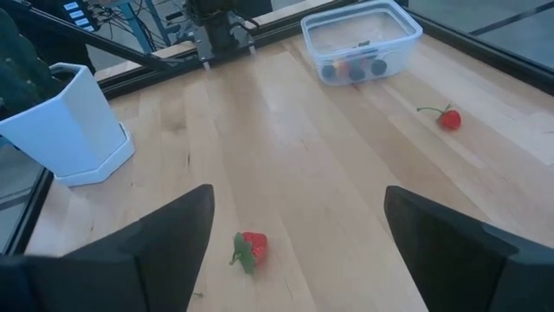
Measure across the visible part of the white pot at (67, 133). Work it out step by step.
Actual size ≈ 13.9 cm
Edges: (45, 102), (117, 168)
Apparent size = √((117 - 45)² + (168 - 102)²) = 98 px
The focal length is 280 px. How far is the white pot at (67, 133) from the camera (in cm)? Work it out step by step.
Depth = focal length · actual size / apparent size = 280 · 13.9 / 98 = 39.7 cm
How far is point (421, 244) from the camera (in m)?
0.09
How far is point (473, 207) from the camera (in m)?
0.28
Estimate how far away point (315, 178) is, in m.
0.35
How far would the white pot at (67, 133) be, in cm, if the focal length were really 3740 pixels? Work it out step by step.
Depth = focal length · actual size / apparent size = 3740 · 13.9 / 98 = 530.5 cm
